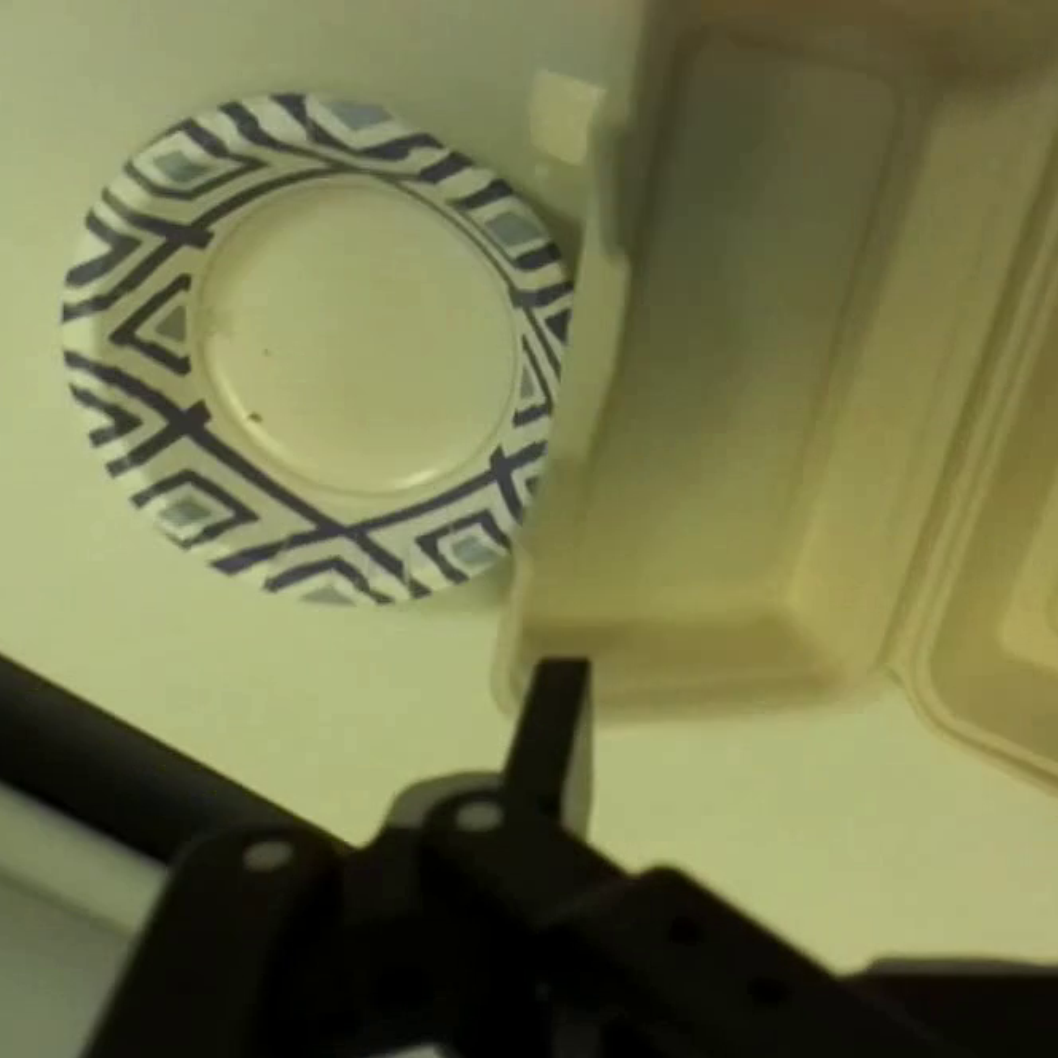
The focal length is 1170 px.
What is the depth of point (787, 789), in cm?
44.3
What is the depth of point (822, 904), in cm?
46.6
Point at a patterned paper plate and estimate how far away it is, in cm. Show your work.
Position in the image: (357, 333)
Edge pixels: (64, 302), (553, 391)
Span in pixels = sqrt((553 - 64)^2 + (391 - 302)^2) = 497 px
Actual span ≈ 14.5 cm
Distance from the camera = focal length * actual span / span in pixels = 1170 * 14.5 / 497 = 34.1 cm
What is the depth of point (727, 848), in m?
0.452
